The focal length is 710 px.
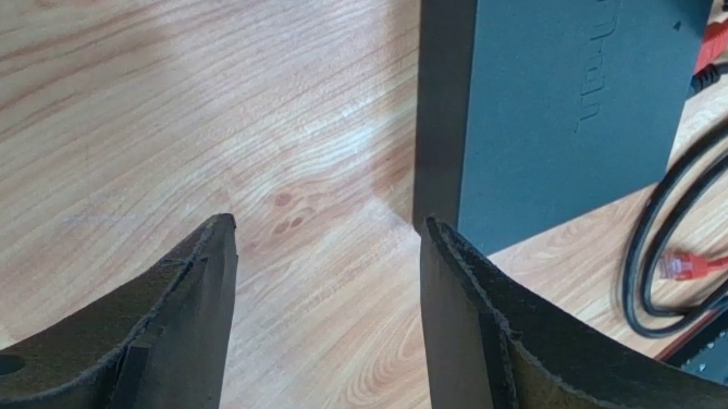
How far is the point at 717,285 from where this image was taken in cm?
43.1

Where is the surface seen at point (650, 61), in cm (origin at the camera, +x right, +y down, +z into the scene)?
(9.3, -4.7, 23.2)

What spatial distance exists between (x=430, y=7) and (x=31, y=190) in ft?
0.387

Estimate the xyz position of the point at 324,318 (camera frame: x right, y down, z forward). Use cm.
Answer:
(-1.5, 4.1, 26.1)

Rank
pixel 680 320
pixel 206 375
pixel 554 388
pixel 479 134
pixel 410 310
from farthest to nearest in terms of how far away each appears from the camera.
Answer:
pixel 680 320
pixel 410 310
pixel 479 134
pixel 206 375
pixel 554 388

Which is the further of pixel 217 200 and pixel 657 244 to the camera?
pixel 657 244

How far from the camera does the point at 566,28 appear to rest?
203 mm

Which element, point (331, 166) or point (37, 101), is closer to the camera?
point (37, 101)

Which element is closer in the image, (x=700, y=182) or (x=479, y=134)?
(x=479, y=134)

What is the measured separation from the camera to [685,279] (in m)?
0.381

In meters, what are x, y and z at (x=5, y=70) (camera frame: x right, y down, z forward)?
(-0.081, -0.030, 0.154)

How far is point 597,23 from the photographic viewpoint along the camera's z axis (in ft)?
0.685

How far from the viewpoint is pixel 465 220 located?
0.227 metres

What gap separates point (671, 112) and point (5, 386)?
0.798 feet

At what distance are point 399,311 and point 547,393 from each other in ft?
0.709

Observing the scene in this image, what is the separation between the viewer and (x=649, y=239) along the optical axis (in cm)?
35.5

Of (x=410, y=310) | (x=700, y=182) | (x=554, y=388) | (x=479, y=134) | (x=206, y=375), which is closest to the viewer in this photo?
(x=554, y=388)

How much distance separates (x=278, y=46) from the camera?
18.7cm

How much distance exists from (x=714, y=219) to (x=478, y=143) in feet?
0.743

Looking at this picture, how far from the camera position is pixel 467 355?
100mm

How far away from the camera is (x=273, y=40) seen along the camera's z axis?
0.607 feet

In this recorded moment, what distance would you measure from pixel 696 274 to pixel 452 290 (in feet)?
1.020
